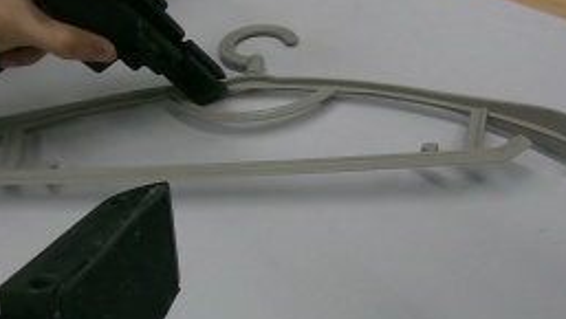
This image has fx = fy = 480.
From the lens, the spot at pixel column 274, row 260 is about 9.8 in away.
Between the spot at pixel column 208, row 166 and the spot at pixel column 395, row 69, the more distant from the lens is the spot at pixel column 395, row 69.
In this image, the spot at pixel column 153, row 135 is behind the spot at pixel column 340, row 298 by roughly 4.0 in.
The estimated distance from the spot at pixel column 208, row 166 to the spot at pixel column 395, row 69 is 6.4 in.
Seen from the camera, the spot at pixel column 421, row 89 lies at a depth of 12.7 in.
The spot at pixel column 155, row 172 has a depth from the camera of 11.6 in.
